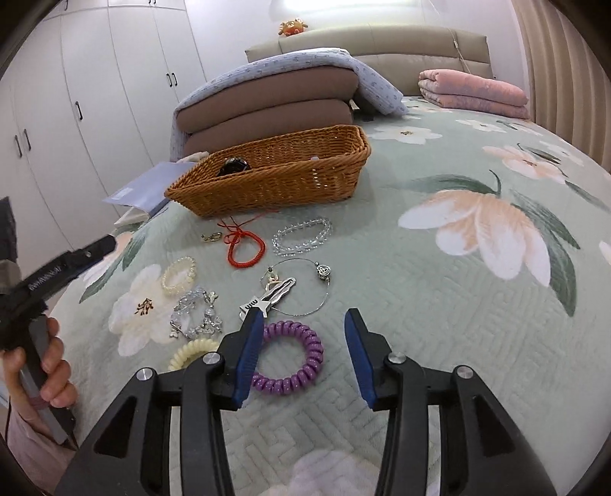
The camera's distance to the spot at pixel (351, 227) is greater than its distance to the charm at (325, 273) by 2.0 in.
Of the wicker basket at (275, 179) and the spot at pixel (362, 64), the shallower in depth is the wicker basket at (275, 179).
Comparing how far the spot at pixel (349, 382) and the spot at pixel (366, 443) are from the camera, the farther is the spot at pixel (349, 382).
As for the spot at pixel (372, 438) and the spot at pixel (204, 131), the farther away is the spot at pixel (204, 131).
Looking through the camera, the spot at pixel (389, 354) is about 3.0 in away.
